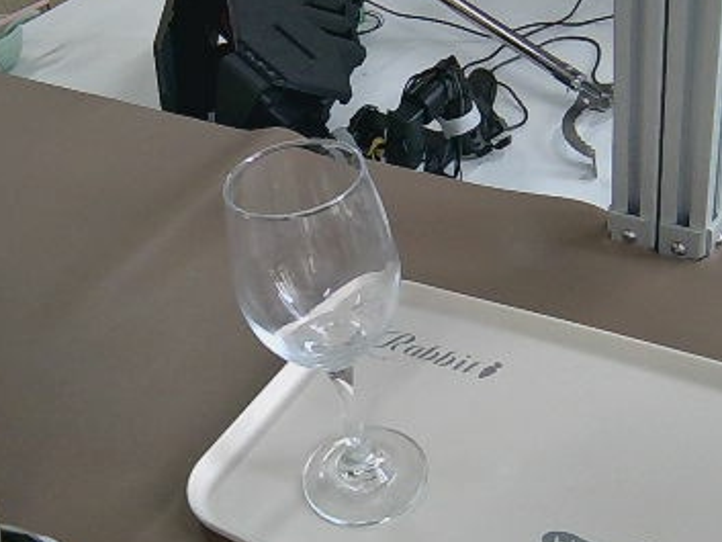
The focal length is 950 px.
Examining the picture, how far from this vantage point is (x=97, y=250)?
0.75 meters

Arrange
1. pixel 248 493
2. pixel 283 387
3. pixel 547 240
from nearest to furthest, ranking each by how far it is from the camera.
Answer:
pixel 248 493 → pixel 283 387 → pixel 547 240

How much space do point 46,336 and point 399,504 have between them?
0.31m

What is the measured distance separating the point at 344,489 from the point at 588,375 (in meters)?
0.16

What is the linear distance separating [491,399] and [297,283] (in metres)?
0.20

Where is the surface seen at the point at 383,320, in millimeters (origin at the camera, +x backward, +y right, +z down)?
(-429, 10, 22)

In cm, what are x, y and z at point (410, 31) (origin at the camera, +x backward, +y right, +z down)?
(-123.4, 6.2, -30.7)

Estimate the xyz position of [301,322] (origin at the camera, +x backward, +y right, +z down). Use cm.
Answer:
(-41.6, -2.6, 2.3)

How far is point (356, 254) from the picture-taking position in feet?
1.32

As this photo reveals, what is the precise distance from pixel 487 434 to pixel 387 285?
0.15 meters

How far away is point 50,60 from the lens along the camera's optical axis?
4.492 ft

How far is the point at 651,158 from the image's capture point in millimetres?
598

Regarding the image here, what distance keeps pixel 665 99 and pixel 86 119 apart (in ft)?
1.96

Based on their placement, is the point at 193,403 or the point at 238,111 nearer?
the point at 193,403

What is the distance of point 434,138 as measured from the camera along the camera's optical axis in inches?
35.77

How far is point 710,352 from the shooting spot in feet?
1.83

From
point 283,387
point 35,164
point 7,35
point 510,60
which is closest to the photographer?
point 283,387

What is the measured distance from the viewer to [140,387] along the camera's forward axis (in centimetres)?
61.4

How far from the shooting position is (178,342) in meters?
0.64

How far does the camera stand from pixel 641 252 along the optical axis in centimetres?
63.6

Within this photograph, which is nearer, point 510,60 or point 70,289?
point 70,289

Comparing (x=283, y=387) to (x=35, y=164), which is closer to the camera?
(x=283, y=387)

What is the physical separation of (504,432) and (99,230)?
40.5 centimetres
